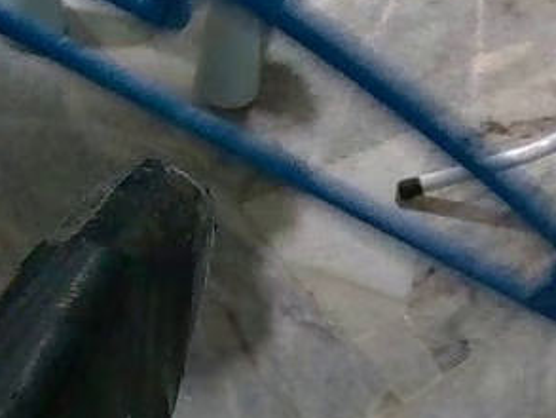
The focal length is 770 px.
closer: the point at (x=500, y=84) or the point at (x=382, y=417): the point at (x=382, y=417)
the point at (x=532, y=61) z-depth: 118.7 cm
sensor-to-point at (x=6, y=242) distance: 92.7 cm
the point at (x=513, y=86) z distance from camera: 115.4 cm
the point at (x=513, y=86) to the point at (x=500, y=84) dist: 2.4 cm
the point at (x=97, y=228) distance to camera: 7.9 cm
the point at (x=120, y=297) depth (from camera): 7.4 cm
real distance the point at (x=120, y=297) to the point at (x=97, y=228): 0.9 cm
